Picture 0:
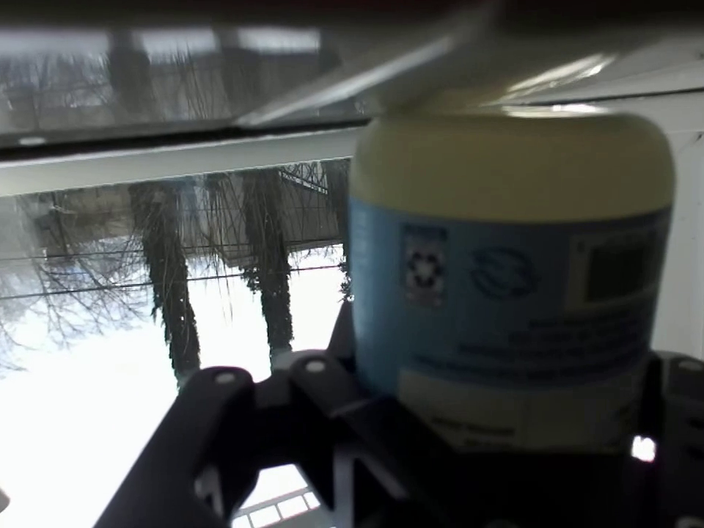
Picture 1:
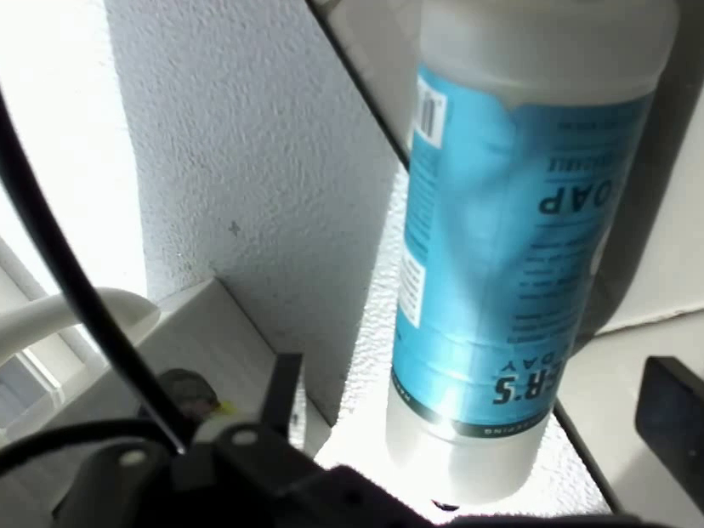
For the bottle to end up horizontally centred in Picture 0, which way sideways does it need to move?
Left.
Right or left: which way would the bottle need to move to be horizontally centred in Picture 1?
Left.
